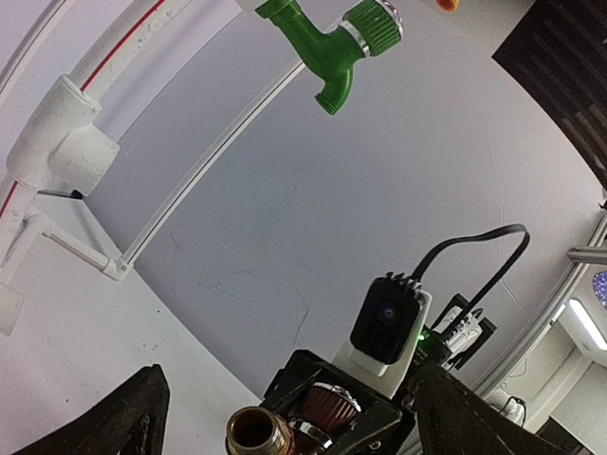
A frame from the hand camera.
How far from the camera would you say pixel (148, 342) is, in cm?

51.5 cm or so.

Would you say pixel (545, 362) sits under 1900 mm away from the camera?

No.

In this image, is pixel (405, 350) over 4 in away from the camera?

Yes.

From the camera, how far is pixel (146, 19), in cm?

Approximately 13.6 cm.

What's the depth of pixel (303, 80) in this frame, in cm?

69.7 cm or so.

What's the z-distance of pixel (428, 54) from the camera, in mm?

Its depth is about 655 mm.

